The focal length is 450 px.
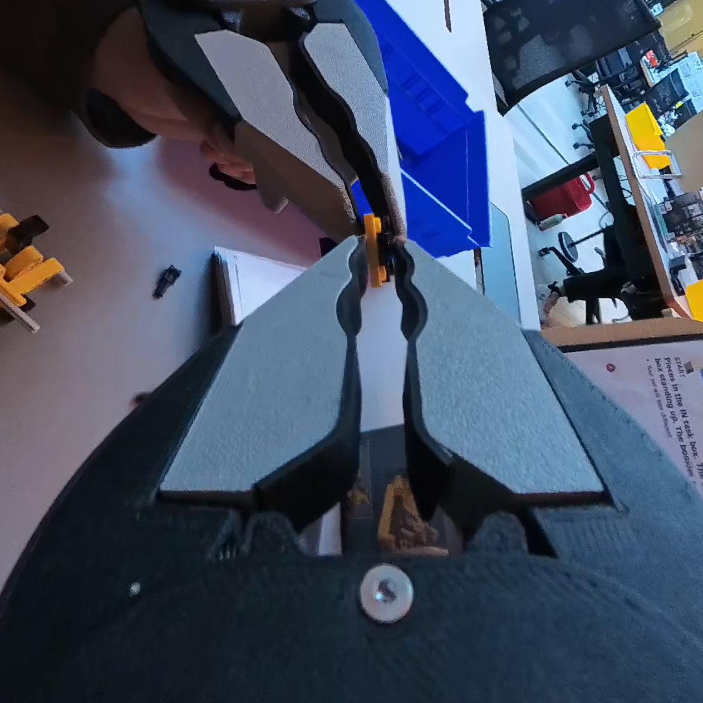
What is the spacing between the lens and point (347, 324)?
0.335 feet

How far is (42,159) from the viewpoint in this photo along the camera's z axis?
272 millimetres

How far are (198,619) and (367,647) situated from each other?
18 millimetres

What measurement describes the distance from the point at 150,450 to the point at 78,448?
22.2 cm

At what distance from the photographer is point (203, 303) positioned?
325mm

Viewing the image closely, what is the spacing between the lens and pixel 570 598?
0.173 ft

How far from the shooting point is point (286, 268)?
0.356 metres

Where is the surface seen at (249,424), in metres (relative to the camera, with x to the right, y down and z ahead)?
(-0.016, 0.010, 0.078)

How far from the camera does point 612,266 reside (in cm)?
215.3

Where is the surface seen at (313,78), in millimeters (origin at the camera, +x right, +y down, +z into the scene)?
(-15, -112, 166)

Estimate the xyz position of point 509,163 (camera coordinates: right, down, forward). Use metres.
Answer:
(0.308, -0.369, 0.794)

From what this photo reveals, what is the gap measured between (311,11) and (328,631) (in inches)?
8.50

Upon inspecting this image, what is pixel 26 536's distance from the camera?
0.244 metres

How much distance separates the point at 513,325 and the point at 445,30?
0.966 m

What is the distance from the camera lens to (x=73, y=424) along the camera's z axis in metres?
0.263

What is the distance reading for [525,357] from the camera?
0.087 meters
